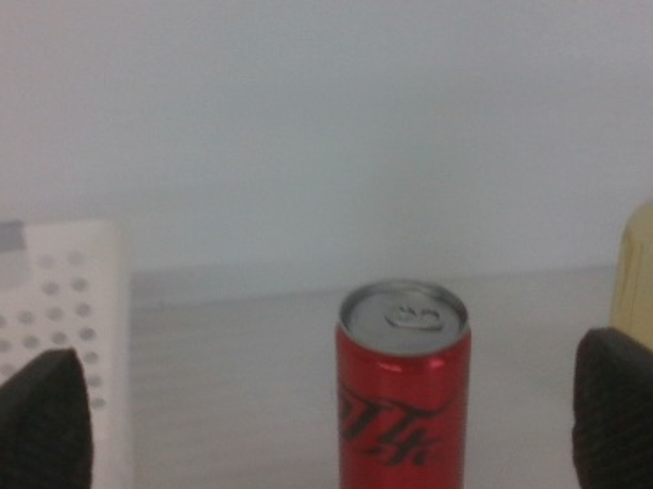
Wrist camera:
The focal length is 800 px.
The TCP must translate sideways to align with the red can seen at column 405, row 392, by 3.1 cm right.
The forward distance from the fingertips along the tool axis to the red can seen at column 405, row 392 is 15.8 cm.
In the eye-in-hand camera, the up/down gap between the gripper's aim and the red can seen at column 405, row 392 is 11.5 cm down.
